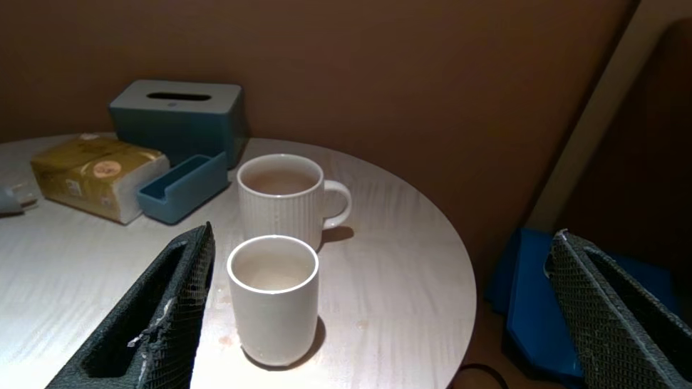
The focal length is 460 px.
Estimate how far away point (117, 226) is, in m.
0.570
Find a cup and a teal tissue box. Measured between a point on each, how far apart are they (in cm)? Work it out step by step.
Cup: at (282, 180), depth ≈ 54.6 cm
Teal tissue box: at (181, 118), depth ≈ 63.2 cm
Gap across the image ≈ 18.3 cm
Depth gap = 63.2 - 54.6 = 8.6 cm
Distance = sqrt(gap across the image^2 + depth gap^2) = sqrt(18.3^2 + 8.6^2) = 20.2 cm
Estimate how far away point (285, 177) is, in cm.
54.3
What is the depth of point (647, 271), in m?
0.840
